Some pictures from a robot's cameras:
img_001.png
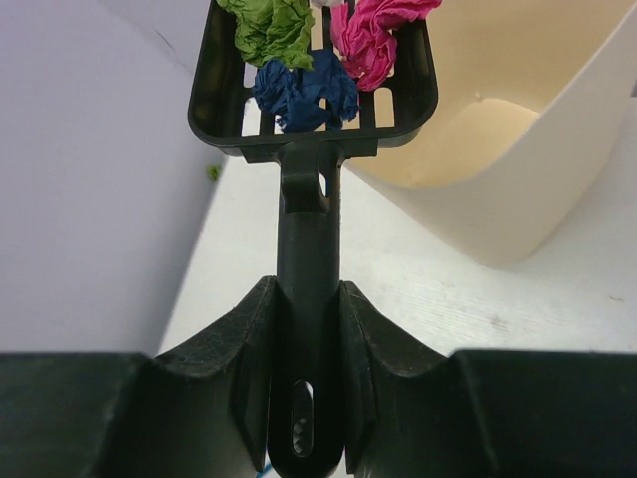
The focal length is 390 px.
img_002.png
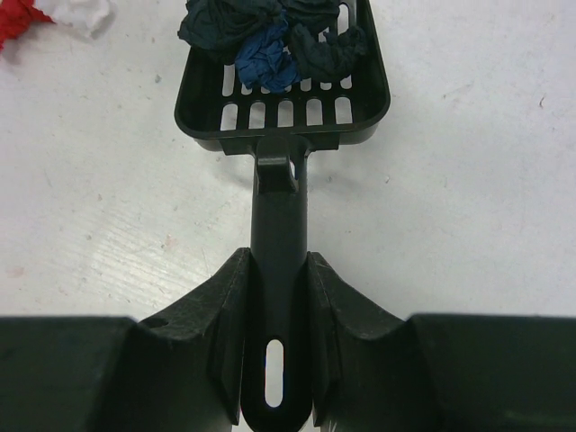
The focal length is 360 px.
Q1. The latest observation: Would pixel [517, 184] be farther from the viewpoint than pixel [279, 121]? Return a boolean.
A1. true

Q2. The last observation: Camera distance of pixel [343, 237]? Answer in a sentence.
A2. Pixel [343, 237] sits about 23.1 centimeters away.

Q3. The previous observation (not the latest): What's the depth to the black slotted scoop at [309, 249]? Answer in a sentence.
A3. Its depth is about 13.0 centimeters.

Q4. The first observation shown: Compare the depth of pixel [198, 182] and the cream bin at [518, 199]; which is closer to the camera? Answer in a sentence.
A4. I'd say the cream bin at [518, 199].

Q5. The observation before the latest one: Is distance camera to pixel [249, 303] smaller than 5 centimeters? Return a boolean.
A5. false

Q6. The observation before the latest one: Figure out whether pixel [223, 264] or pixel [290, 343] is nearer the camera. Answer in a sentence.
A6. It looks like pixel [290, 343] is nearer.

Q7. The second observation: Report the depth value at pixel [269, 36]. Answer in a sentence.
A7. The depth is 18.0 centimeters.

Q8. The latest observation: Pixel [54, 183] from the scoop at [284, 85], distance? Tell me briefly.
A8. roughly 16.6 centimeters

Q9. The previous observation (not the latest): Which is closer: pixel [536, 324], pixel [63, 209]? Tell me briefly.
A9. Pixel [536, 324], by the look of it.

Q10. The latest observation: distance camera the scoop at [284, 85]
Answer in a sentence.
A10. The camera is 18.8 centimeters from the scoop at [284, 85].

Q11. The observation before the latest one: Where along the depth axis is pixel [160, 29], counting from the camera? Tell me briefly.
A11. Around 56.1 centimeters.

